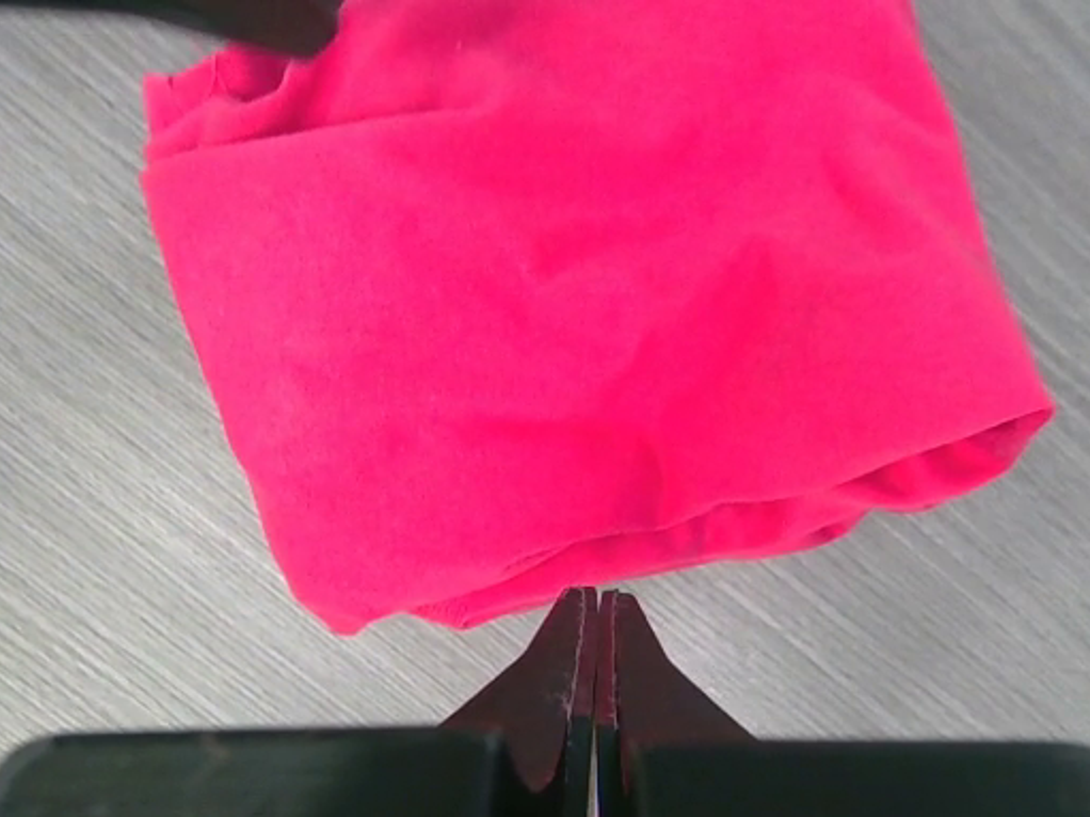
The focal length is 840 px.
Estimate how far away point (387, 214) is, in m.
0.189
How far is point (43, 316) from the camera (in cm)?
24.2
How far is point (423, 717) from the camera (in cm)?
26.0
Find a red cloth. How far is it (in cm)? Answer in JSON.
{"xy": [566, 293], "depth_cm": 19.2}
